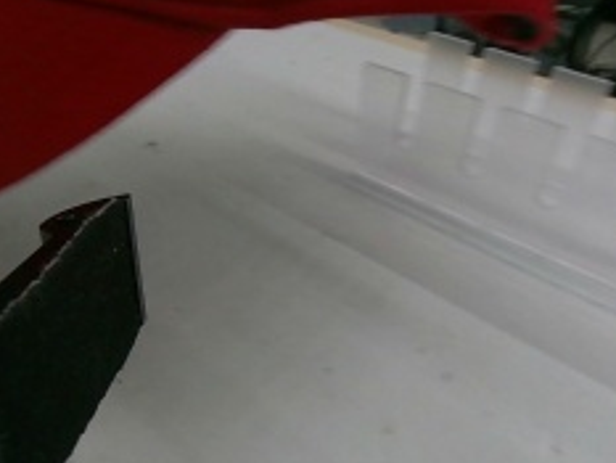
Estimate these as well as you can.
How much farther away does the spot at (612, 70) sit than the spot at (194, 273)? Report lengths in inches. Answer in a sentence.
=> Along the optical axis, the spot at (612, 70) is offset behind the spot at (194, 273) by 67.1 inches.
If you stretched a string from the spot at (559, 107) straight to the spot at (104, 255), how long would it be? Report lengths in inches. Answer in a sentence.
=> The real-world distance between the spot at (559, 107) and the spot at (104, 255) is approximately 10.3 inches.
Range to the spot at (604, 101)? Report lengths in inches. Answer in a sentence.
=> The scene depth at the spot at (604, 101) is 10.6 inches.
So how far is the spot at (204, 332) from the spot at (194, 273)? Report lengths in inches. Answer in a sentence.
=> A straight line from the spot at (204, 332) to the spot at (194, 273) would be 1.4 inches long.
